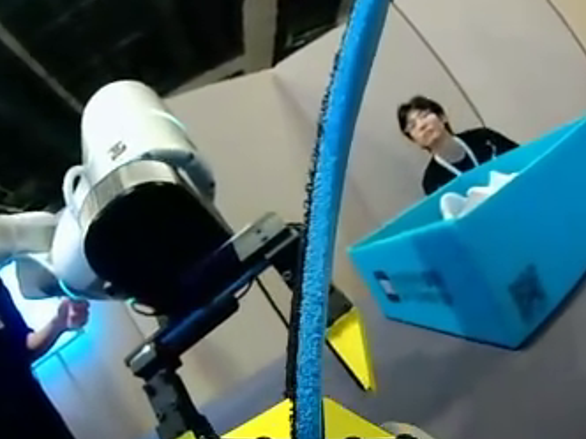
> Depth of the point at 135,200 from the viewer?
I'd estimate 16.5 centimeters.
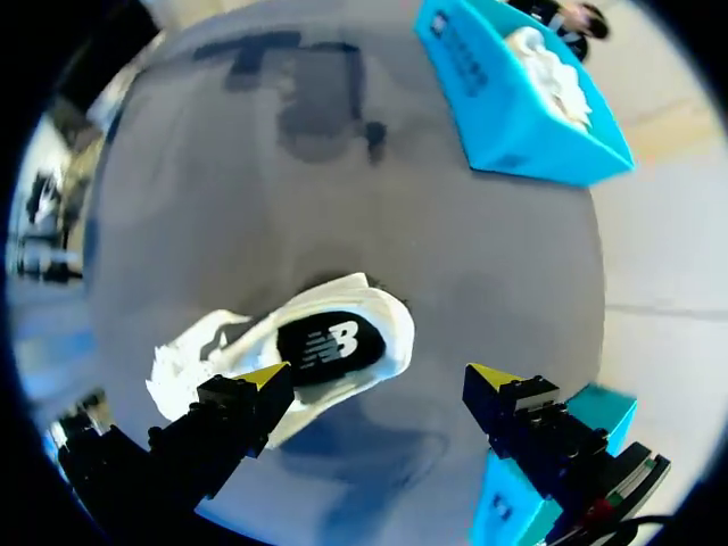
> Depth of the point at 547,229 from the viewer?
I'd estimate 29.5 centimeters.
